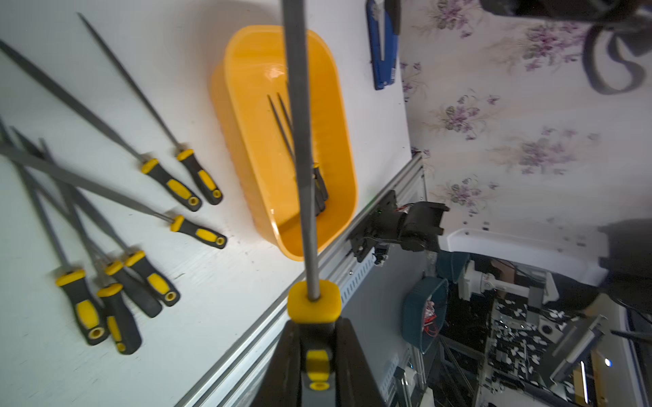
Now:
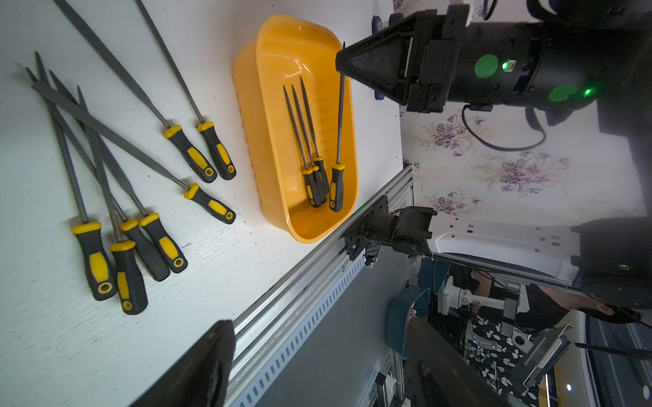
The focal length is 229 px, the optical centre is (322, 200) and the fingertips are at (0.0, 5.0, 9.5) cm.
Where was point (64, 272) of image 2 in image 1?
[54, 322]
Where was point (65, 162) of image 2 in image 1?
[41, 218]
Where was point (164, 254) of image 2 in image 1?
[154, 290]
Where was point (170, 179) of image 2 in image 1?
[152, 215]
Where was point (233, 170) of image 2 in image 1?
[220, 194]
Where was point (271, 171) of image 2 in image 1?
[257, 193]
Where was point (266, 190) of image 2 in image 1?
[255, 208]
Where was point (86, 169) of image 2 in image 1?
[63, 220]
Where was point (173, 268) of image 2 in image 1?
[166, 302]
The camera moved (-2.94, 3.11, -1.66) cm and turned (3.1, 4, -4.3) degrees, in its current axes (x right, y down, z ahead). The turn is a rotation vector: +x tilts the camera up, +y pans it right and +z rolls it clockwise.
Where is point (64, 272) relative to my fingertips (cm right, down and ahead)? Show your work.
Match in image 1: (54, 322)
Lens distortion: small
Without the rotation = (54, 322) rotated by (-3.1, -4, 4.3) degrees = (-7, 327)
Shift in x = -7 - 64 = -71 px
Pixels from centre = -7 - 322 = -329 px
Depth = (focal length * move right - pixels from centre * move ahead) / shift = (229 * (-2.94) - (-329) * (-1.66)) / (-71) = (-673.26 - 546.14) / (-71) = -1219.4 / (-71) = 17.2 cm
Right of the camera: about -19.5 cm
Down from the camera: about 5.1 cm
From the fingertips = (right, down, depth) - fingertips = (-19.5, 5.1, 17.2) - (0.0, 5.0, 9.5) = (-19.5, 0.1, 7.7) cm
Between the fingers? no
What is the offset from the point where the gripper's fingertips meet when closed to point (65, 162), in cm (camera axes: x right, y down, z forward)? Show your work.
Match in image 1: (41, 218)
Lens distortion: small
Without the rotation = (41, 218) rotated by (-3.1, -4, 4.3) degrees = (-5, 209)
Shift in x = -5 - 65 = -70 px
Pixels from centre = -5 - 322 = -327 px
Depth = (focal length * move right - pixels from centre * move ahead) / shift = (229 * (-2.94) - (-327) * (-1.66)) / (-70) = (-673.26 - 542.82) / (-70) = -1216.08 / (-70) = 17.4 cm
Right of the camera: about -19.6 cm
Down from the camera: about -2.7 cm
From the fingertips = (right, down, depth) - fingertips = (-19.6, -2.7, 17.4) - (0.0, 5.0, 9.5) = (-19.6, -7.7, 7.9) cm
Between the fingers? no
